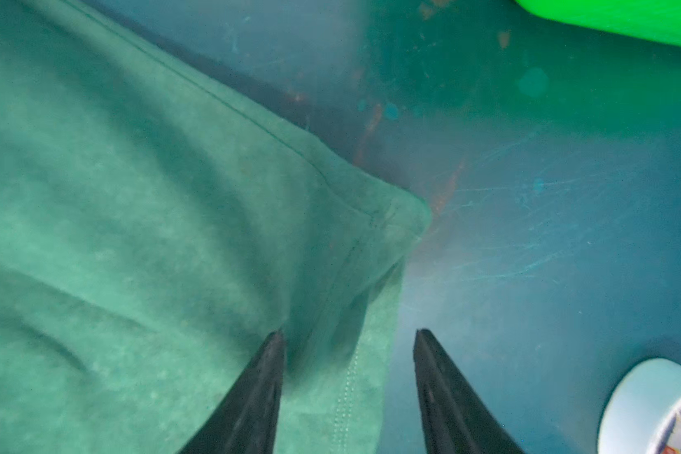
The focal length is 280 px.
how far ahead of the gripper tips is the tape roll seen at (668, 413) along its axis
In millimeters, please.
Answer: 30 mm
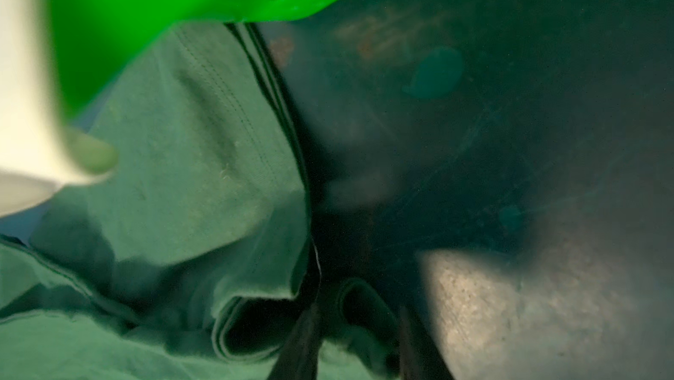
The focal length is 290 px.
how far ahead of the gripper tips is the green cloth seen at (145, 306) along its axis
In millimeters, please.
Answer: 58 mm
